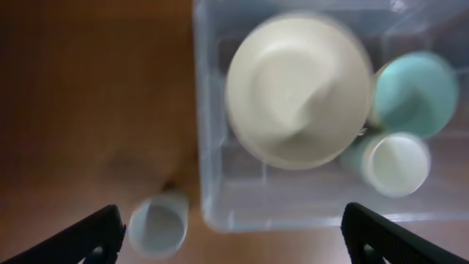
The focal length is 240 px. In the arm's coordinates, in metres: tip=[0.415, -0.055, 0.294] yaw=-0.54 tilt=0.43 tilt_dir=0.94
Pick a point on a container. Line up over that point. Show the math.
Container: at (259, 197)
Going straight down, the gripper lands at: (227, 147)
Offset right in the picture ≈ 0.055 m
Offset up in the picture ≈ -0.085 m
Picture right, in the arm's axes = (cos(yaw), sin(yaw)) = (cos(-0.54), sin(-0.54)) = (0.858, -0.514)
Picture up, in the arm's axes = (-sin(yaw), cos(yaw)) = (0.514, 0.858)
Move = offset right × picture right + offset up × picture up = 0.055 × (0.858, -0.514) + (-0.085) × (0.514, 0.858) = (0.003, -0.101) m
New position = tip + move = (0.415, -0.055) + (0.003, -0.101) = (0.418, -0.156) m
Distance to move = √(0.003² + (-0.101)²) = 0.101 m
Lined up before the move (within 0.02 m)? 0.101 ≥ 0.02, so no
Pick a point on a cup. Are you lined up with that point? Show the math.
Cup: at (388, 158)
Going straight down, the gripper lands at: (227, 147)
Offset right in the picture ≈ 0.198 m
Offset up in the picture ≈ -0.002 m
Picture right, in the arm's axes = (cos(yaw), sin(yaw)) = (cos(-0.54), sin(-0.54)) = (0.858, -0.514)
Picture up, in the arm's axes = (-sin(yaw), cos(yaw)) = (0.514, 0.858)
Move = offset right × picture right + offset up × picture up = 0.198 × (0.858, -0.514) + (-0.002) × (0.514, 0.858) = (0.169, -0.103) m
New position = tip + move = (0.415, -0.055) + (0.169, -0.103) = (0.584, -0.158) m
Distance to move = √(0.169² + (-0.103)²) = 0.198 m
Lined up (within 0.02 m)? 0.198 ≥ 0.02, so no
